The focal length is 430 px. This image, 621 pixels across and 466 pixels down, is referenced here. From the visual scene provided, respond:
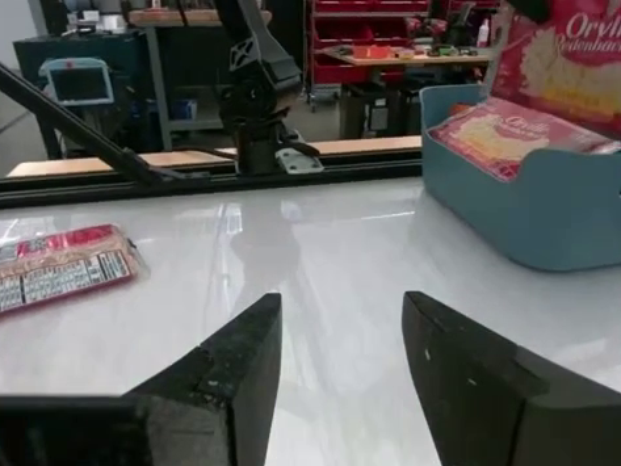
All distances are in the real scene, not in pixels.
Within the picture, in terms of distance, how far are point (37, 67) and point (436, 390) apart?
2.67 metres

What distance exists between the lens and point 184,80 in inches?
105.79

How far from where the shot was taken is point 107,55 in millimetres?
2189

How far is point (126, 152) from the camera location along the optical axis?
49.0cm

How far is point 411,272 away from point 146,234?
27.1 centimetres

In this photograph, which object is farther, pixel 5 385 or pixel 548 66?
pixel 548 66

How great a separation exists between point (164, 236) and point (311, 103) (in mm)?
3492

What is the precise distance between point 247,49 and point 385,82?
2556 millimetres

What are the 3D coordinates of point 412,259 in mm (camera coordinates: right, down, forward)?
(96, 25, 405)

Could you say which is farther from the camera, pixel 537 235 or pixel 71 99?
pixel 71 99

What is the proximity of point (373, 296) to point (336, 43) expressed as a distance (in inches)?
135.77

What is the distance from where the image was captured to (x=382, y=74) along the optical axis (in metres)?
2.92

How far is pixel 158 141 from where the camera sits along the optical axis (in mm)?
2580

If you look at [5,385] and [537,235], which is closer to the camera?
[5,385]

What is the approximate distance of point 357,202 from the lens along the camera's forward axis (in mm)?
511

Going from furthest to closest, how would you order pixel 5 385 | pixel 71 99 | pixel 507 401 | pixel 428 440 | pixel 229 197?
pixel 71 99 > pixel 229 197 > pixel 5 385 > pixel 428 440 > pixel 507 401

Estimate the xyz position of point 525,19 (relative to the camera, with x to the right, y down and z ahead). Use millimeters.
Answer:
(202, -201, 402)

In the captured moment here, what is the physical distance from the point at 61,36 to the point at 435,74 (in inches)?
91.40

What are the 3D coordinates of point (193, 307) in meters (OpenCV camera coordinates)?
(-0.094, 0.060, 0.339)

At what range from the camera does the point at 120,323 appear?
32.1cm

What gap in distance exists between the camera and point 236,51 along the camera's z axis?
1.623 ft

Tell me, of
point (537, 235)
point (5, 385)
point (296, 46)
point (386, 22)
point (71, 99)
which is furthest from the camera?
point (296, 46)

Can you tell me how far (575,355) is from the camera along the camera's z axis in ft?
0.98
